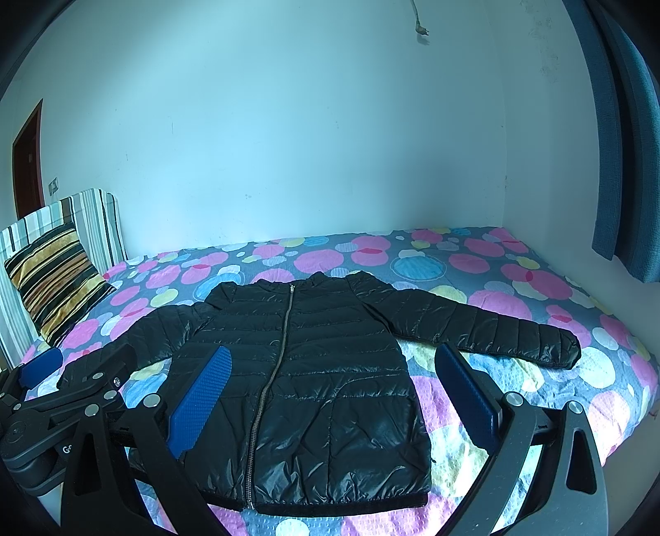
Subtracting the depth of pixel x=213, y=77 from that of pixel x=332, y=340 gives -260 millimetres.
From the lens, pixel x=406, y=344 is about 440 millimetres away.
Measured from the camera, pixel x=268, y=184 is 908 millimetres away.
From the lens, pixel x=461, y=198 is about 926 millimetres away.
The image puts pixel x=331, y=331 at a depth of 458 millimetres.
